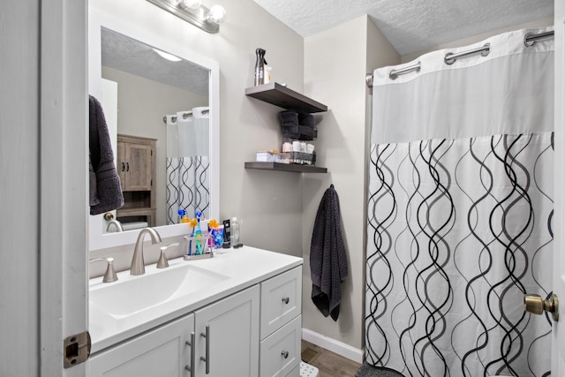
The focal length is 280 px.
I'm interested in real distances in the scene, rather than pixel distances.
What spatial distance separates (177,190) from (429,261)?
59.0 inches

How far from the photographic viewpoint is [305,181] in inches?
88.6

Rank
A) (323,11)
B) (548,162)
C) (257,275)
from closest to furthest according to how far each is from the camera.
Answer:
(257,275) < (548,162) < (323,11)

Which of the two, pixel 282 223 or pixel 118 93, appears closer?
pixel 118 93

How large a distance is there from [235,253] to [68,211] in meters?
1.10

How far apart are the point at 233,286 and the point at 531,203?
1524 mm

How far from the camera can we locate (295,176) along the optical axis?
7.13ft

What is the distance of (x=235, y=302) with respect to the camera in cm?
104

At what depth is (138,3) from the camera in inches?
48.4

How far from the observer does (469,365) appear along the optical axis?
62.9 inches

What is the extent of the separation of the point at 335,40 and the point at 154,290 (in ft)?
6.45

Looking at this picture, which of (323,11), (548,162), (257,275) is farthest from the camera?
(323,11)

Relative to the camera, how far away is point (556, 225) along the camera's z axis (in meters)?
0.81

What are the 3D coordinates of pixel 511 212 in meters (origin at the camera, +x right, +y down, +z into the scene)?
(1.19, 0.12, 1.48)

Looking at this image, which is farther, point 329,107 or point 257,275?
point 329,107

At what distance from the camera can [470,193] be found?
5.25 ft

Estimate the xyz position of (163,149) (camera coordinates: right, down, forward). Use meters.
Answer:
(-0.57, -0.19, 1.36)

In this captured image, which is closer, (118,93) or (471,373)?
(118,93)

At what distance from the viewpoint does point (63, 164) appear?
0.43 metres

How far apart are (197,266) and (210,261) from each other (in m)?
0.08

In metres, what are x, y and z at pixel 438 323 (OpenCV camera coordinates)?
(0.92, 0.80, 1.68)

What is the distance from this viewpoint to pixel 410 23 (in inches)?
78.2

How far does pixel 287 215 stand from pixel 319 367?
40.6 inches
